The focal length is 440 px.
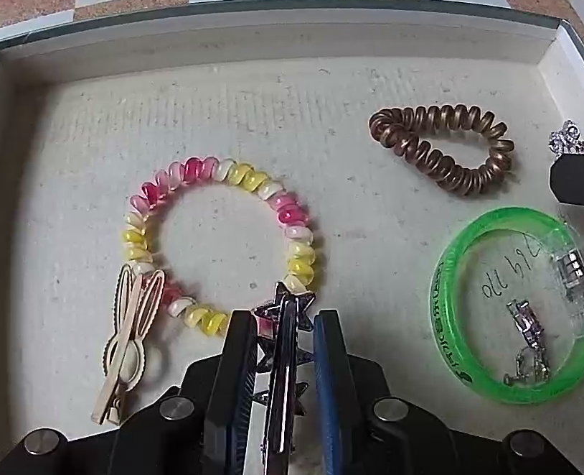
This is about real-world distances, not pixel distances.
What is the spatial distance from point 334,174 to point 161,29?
9.8 cm

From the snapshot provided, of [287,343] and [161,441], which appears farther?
[287,343]

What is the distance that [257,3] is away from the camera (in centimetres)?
16.8

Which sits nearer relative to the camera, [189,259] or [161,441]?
[161,441]

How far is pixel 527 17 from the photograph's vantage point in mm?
181

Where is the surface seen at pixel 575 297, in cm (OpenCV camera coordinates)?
(11.4, 2.6, 15.2)

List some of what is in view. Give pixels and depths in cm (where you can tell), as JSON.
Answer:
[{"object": "brown coil hair tie", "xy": [443, 146]}, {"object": "pink-yellow coil bracelet", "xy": [224, 243]}, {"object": "beige clip", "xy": [131, 337], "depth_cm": 14.0}, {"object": "silver earring", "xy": [533, 347], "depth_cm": 14.2}, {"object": "grey tray", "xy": [282, 49], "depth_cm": 19.0}, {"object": "green bangle", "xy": [519, 305]}]

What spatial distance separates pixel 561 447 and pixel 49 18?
32.3 centimetres

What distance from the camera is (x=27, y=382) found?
0.447ft

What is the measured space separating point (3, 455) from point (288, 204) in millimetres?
146

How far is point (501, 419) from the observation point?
140 millimetres

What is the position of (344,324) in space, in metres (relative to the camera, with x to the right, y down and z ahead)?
(0.018, 0.030, 0.151)

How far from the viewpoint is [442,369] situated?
147mm

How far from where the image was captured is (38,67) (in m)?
0.172

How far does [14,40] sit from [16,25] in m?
0.063

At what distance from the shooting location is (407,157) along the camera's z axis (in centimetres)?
16.0

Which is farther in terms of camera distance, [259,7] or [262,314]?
[259,7]

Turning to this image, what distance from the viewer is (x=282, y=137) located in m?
0.178
